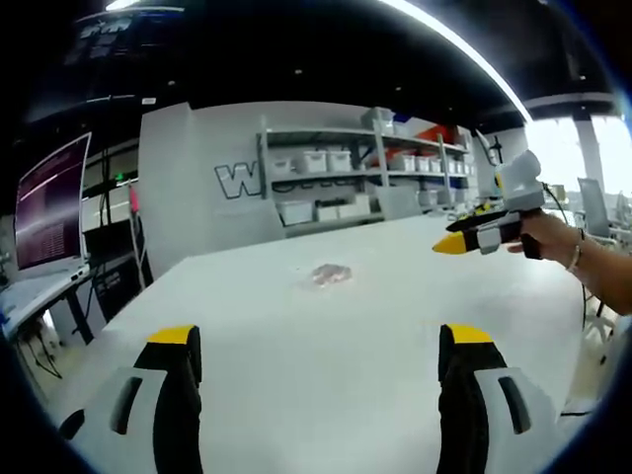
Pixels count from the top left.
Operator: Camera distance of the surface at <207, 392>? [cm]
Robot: 15 centimetres.
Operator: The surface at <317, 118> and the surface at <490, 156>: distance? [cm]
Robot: 223 centimetres.
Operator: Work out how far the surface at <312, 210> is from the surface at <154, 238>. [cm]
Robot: 203 centimetres.
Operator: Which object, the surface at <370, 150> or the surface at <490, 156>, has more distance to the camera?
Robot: The surface at <370, 150>.
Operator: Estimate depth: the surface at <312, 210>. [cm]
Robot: 231 centimetres.
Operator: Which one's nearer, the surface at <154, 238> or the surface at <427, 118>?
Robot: The surface at <154, 238>.
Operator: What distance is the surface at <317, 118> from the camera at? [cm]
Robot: 257 centimetres.
